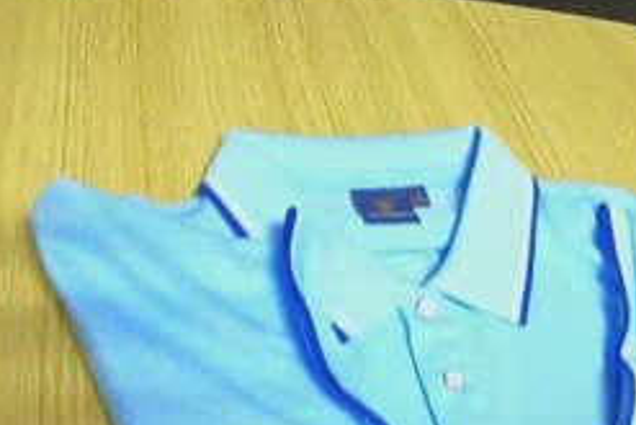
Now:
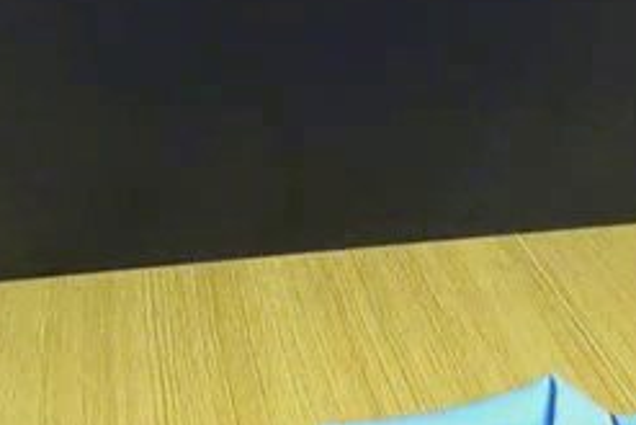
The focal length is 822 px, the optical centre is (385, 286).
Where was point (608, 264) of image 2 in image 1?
[546, 51]
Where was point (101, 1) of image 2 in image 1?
out of view
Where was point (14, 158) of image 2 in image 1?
out of view
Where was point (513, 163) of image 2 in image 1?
out of view
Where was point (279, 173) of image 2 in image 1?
out of view
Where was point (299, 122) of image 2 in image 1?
out of view
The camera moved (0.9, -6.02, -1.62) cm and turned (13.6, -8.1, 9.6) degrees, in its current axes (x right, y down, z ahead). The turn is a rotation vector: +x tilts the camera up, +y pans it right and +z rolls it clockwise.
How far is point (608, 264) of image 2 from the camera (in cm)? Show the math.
Match in image 1: (546, 51)
Lens distortion: too large to triangulate
Depth ≈ 57.7 cm
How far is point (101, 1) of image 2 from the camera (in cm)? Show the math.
Match in image 1: out of view, so can't triangulate
Depth ≈ 37.5 cm
